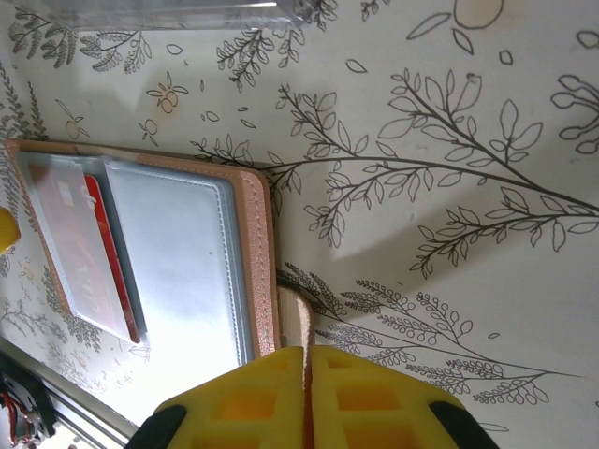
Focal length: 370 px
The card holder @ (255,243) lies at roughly 11.5 cm from the camera.
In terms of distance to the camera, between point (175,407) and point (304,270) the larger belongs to point (304,270).
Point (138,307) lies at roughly 16.8 cm from the camera.
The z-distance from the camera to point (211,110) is 11.5 cm.
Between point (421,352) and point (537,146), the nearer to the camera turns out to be point (537,146).
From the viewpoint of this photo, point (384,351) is 11.7 cm away.
